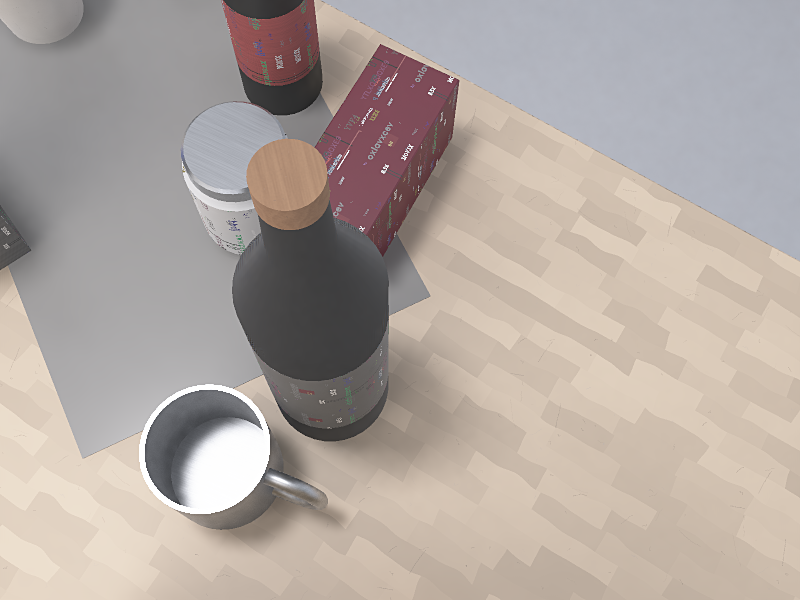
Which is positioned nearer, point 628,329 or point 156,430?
point 156,430

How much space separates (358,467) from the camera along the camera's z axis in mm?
614

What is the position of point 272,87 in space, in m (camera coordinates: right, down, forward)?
(-0.090, -0.150, 0.668)

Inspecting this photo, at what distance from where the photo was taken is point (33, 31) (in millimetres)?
703

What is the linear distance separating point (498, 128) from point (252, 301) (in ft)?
1.085

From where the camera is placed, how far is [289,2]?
0.589m

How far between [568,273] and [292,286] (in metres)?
0.304

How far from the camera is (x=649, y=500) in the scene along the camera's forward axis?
1.998 ft

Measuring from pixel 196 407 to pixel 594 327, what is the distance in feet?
0.893

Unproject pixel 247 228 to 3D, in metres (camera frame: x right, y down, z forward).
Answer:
(-0.099, -0.047, 0.615)

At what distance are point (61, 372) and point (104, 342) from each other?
3.4 cm

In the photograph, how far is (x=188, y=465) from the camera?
60.9cm

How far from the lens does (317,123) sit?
2.299 feet

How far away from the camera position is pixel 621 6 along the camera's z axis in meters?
1.520

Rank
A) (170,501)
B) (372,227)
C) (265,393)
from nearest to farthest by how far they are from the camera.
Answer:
(170,501) < (372,227) < (265,393)

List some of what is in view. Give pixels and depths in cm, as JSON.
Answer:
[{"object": "bottle", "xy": [312, 298], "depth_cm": 41.4}, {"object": "jar", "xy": [224, 168], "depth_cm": 57.7}]

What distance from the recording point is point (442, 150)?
0.685 m

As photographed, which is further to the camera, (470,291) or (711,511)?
(470,291)
